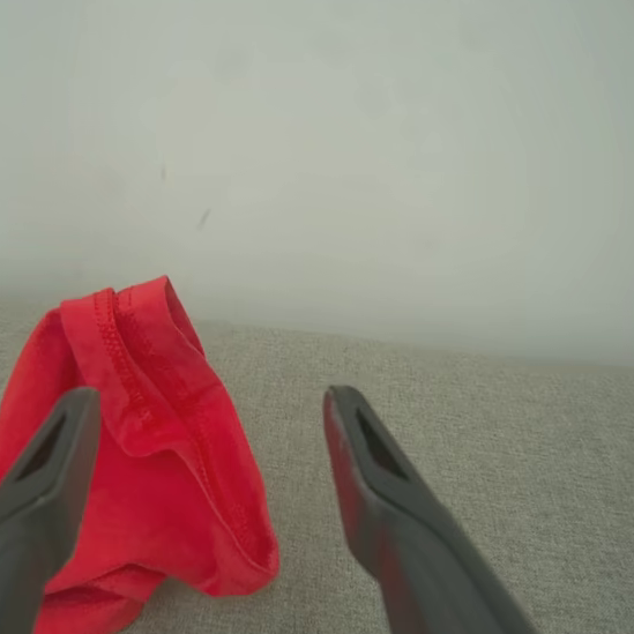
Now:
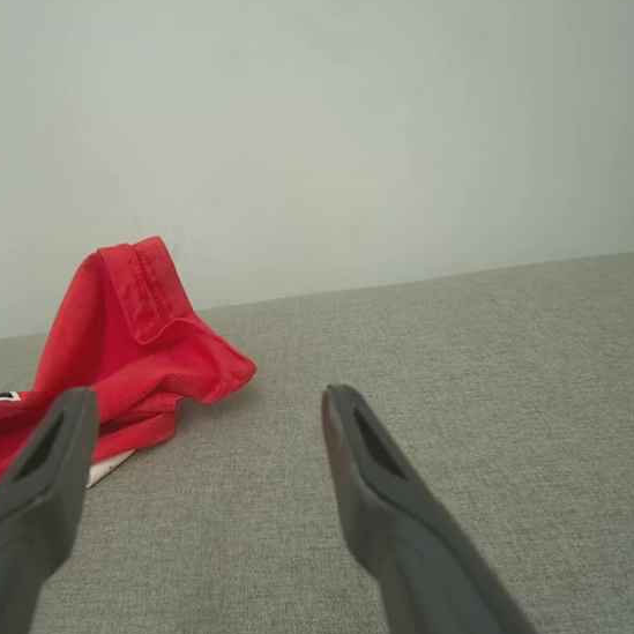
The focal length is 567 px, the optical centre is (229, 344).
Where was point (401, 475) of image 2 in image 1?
on the gripper
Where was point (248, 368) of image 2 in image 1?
hidden
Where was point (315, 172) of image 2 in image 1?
[265, 137]
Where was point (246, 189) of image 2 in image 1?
[171, 133]
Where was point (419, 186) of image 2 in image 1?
[386, 193]
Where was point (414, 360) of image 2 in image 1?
[289, 512]
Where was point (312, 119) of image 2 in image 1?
[278, 66]
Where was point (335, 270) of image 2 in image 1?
[258, 261]
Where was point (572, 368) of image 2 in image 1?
hidden
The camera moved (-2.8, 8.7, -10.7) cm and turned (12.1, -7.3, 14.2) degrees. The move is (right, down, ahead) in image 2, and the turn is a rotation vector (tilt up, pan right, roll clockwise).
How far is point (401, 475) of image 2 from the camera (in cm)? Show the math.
Match in image 1: it moves with the camera, so can't triangulate
Depth ~ 8.8 cm
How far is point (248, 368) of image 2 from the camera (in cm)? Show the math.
Match in image 1: hidden, so can't triangulate
Depth ~ 26.5 cm
